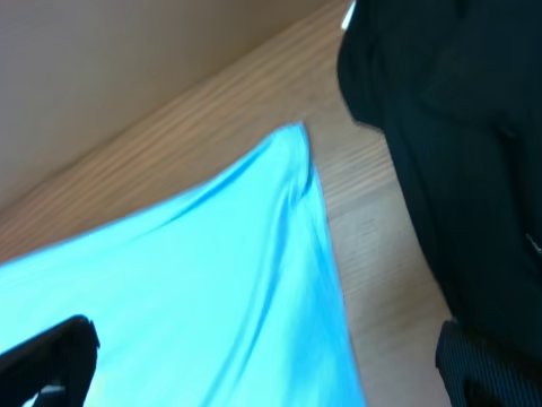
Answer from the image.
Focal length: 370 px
From the wrist camera view, is the long black garment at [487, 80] on the gripper's left side? (yes/no)
Answer: No.
Vertically, in the gripper's view, how far is the long black garment from the jaws' center line? Answer in a sentence.
Answer: To line the gripper up with the long black garment in its own frame, it must move 0.045 m up.
What's the camera depth reading for the long black garment? Answer in a sentence.
Answer: Along the camera's viewing axis, the long black garment is 0.236 m out.
